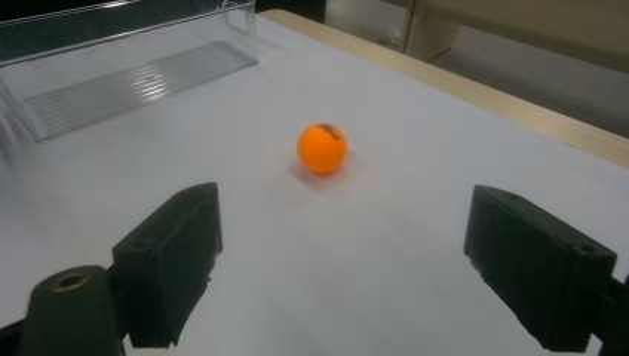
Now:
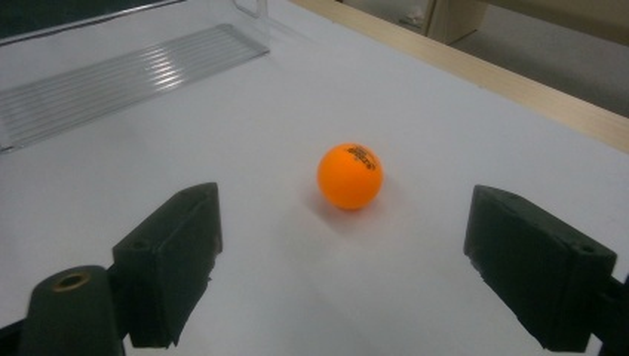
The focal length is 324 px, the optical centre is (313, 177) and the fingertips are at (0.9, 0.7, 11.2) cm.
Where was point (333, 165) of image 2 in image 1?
[308, 138]
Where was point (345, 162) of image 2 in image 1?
[317, 135]
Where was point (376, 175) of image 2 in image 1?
[340, 144]
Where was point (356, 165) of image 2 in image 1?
[325, 136]
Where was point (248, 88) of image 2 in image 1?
[241, 91]
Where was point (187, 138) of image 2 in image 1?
[192, 129]
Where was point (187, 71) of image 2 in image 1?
[189, 78]
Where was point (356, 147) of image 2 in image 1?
[325, 124]
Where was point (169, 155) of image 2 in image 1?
[178, 142]
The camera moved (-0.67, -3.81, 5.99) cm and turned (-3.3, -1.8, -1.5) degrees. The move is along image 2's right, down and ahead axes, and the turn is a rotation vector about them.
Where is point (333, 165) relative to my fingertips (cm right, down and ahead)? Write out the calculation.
In image 1: (308, 138)
Lens distortion: small
Without the rotation = (308, 138) rotated by (3.3, 1.8, 1.5) degrees = (319, 119)
Disparity in y = 119 − 165 = -46 px
Pixels from centre = 119 − 177 = -58 px
Depth = (focal length × move down − pixels from centre × move ahead) / disparity = (324 × (-3.81) − (-58) × 5.99) / (-46) = (-1234.44 − (-347.42)) / (-46) = -887.02 / (-46) = 19.3 cm
Right of the camera = (x − centre x) × depth / focal length = (333 − 313) × 19.3 / 324 = 1.2 cm
Down from the camera = (y − centre y) × depth / focal length = (165 − 177) × 19.3 / 324 = -0.7 cm
From the fingertips = (right, down, depth) − fingertips = (1.2, -0.7, 19.3) − (0.9, 0.7, 11.2) = (0.3, -1.4, 8.1) cm
Between the fingers? no
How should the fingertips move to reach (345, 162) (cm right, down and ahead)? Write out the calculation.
In image 1: (317, 135)
Lens distortion: small
Without the rotation = (317, 135) rotated by (3.3, 1.8, 1.5) degrees = (329, 116)
Disparity in y = 116 − 162 = -46 px
Pixels from centre = 116 − 177 = -61 px
Depth = (focal length × move down − pixels from centre × move ahead) / disparity = (324 × (-3.81) − (-61) × 5.99) / (-46) = (-1234.44 − (-365.39)) / (-46) = -869.05 / (-46) = 18.9 cm
Right of the camera = (x − centre x) × depth / focal length = (345 − 313) × 18.9 / 324 = 1.9 cm
Down from the camera = (y − centre y) × depth / focal length = (162 − 177) × 18.9 / 324 = -0.9 cm
From the fingertips = (right, down, depth) − fingertips = (1.9, -0.9, 18.9) − (0.9, 0.7, 11.2) = (1.0, -1.6, 7.7) cm
Between the fingers? no
